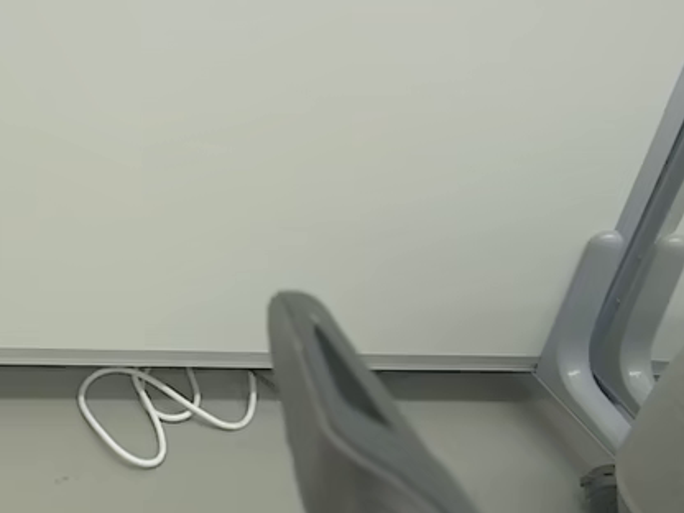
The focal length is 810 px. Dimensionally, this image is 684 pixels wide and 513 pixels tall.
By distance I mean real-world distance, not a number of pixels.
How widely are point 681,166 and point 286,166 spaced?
40.9cm

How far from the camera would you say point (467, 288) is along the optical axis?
0.89 meters

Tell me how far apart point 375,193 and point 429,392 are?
0.31m

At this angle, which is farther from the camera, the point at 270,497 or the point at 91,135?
the point at 270,497

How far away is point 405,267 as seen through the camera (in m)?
0.85

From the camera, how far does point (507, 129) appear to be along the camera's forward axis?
810mm

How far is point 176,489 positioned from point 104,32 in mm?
429

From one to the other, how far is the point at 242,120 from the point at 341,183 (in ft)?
0.39

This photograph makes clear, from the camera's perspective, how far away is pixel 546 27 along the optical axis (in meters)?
0.77

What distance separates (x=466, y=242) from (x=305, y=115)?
22.9 cm

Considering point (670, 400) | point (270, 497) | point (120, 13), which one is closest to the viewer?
point (120, 13)

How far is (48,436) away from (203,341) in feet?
0.61

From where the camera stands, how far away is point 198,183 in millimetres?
733

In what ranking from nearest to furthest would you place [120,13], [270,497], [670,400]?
[120,13] < [670,400] < [270,497]

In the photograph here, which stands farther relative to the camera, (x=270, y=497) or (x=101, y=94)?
(x=270, y=497)

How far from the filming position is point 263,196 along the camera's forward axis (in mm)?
760

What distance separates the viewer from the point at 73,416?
80.3 cm

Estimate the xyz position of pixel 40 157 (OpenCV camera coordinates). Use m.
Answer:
(-0.261, -0.089, 0.670)

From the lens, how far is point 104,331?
0.78m

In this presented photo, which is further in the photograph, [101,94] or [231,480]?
[231,480]

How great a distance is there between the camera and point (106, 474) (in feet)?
2.45

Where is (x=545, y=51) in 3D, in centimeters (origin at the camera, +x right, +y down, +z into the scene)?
(17.7, -18.4, 78.1)

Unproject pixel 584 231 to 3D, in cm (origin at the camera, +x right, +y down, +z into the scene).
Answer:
(24.1, -2.6, 90.2)
